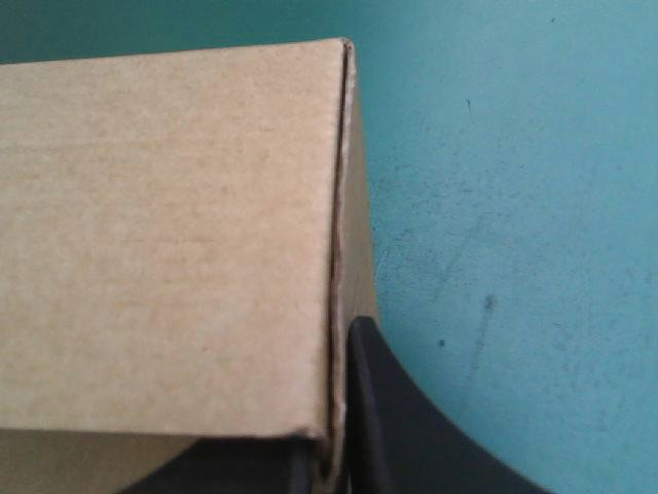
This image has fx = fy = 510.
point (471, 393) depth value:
29.7 centimeters
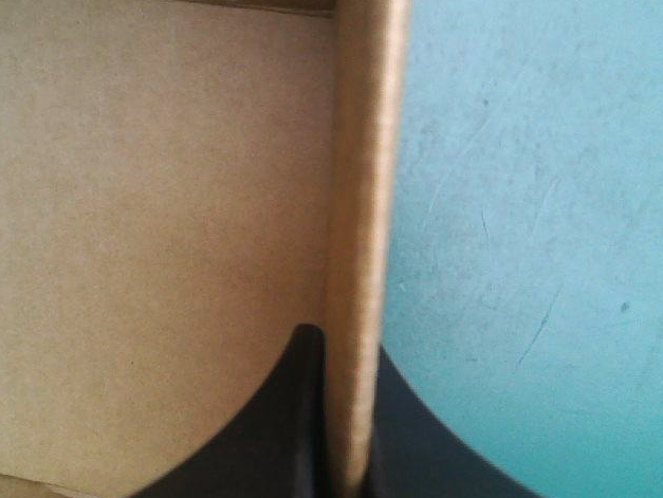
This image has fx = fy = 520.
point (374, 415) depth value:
8.3 centimeters
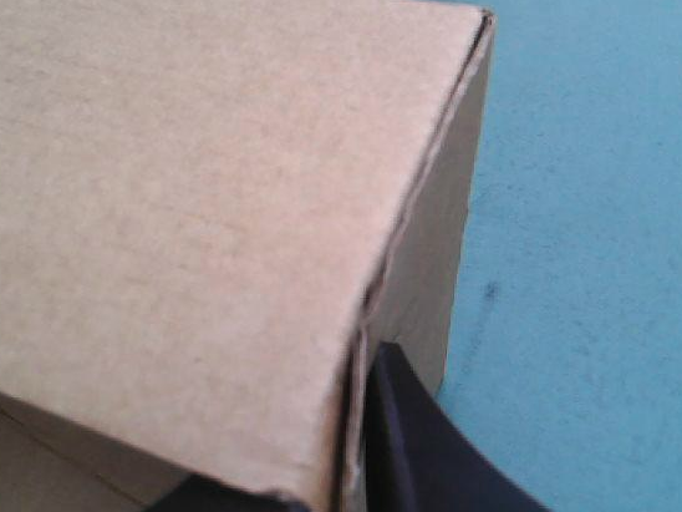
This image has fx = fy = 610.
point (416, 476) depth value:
7.6 centimeters
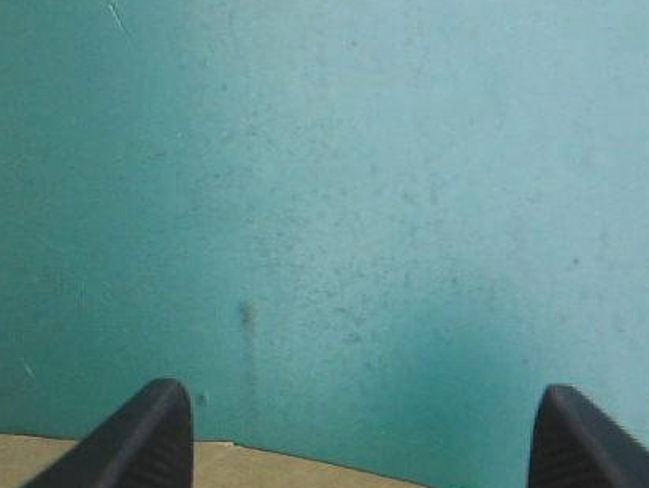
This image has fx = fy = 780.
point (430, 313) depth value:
31.0 centimeters
